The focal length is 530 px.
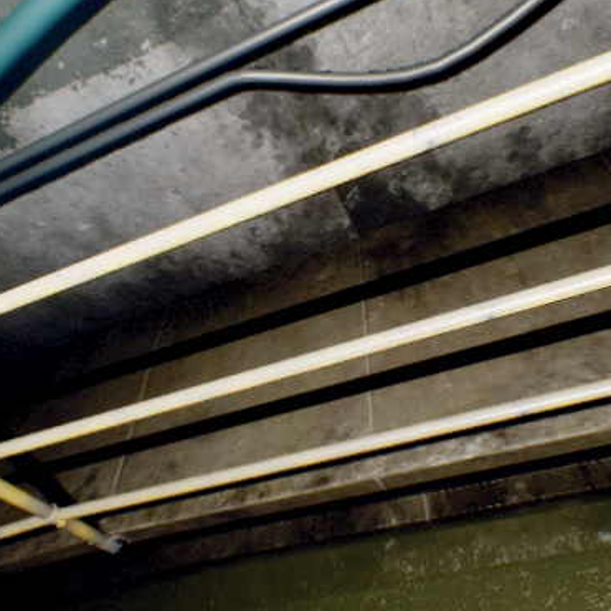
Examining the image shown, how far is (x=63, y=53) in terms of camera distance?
221 centimetres

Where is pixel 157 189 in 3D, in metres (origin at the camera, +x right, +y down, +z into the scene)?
(-0.74, -0.59, 2.70)

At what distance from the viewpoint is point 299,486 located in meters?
2.04

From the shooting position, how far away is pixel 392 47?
2149mm

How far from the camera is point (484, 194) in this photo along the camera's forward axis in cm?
264

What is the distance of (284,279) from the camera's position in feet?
9.59

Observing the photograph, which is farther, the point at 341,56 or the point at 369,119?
the point at 369,119

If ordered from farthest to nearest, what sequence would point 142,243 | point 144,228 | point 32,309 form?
1. point 32,309
2. point 144,228
3. point 142,243

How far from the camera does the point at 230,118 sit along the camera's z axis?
7.88ft

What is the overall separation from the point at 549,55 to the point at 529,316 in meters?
1.11

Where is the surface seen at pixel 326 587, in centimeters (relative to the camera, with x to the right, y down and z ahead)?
(11, 138, 262)

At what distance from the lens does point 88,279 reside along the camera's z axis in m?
1.20

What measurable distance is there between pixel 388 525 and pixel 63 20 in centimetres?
252

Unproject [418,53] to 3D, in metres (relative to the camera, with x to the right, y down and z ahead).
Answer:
(0.48, -1.06, 2.16)

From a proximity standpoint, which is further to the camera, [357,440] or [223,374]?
[223,374]

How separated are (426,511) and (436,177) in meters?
1.61

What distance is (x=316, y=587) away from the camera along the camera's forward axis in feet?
8.68

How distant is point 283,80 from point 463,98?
2.64 feet

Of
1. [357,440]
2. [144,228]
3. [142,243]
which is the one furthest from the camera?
[144,228]

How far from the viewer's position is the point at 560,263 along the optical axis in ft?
7.04

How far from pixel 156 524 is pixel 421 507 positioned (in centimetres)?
119

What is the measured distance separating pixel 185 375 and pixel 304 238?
96 centimetres

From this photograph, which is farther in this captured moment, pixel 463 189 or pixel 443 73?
pixel 463 189
